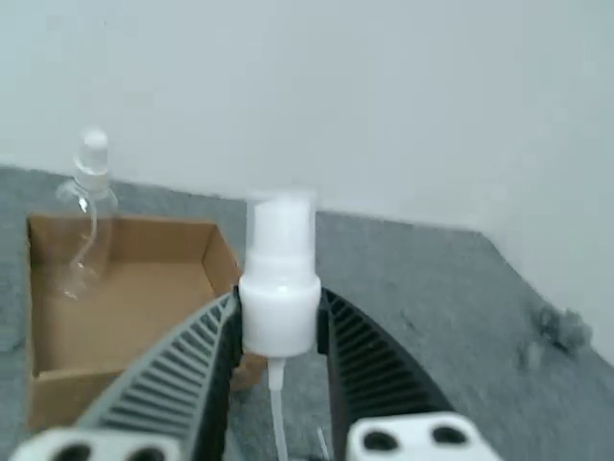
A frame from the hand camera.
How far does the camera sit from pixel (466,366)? 58.3 centimetres
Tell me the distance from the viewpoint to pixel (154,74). 51.3 centimetres
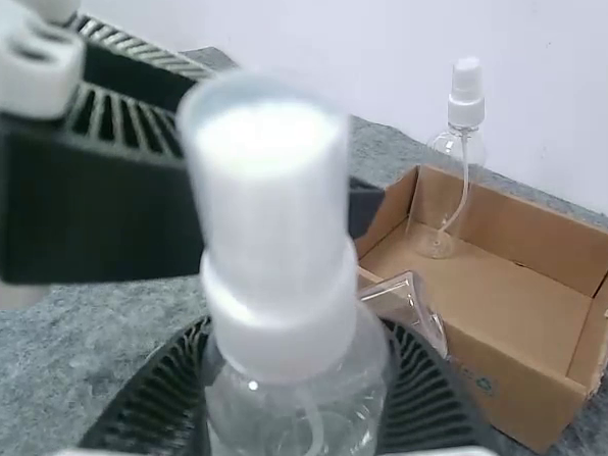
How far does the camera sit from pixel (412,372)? 10.0 centimetres
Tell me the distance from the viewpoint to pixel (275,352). 9.6 centimetres
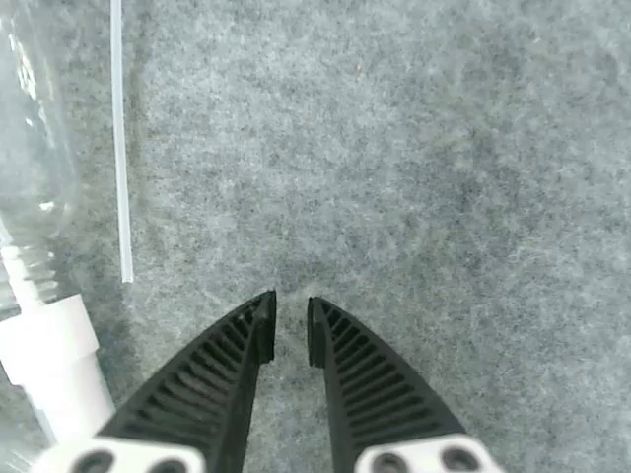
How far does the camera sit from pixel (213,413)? 8.6 centimetres
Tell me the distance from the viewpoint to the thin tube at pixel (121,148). 14.8 centimetres
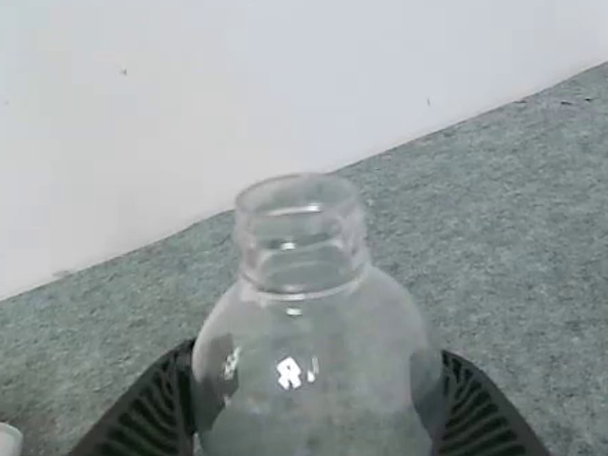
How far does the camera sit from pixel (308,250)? 10.5 centimetres
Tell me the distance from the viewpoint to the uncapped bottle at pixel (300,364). 10.2 centimetres
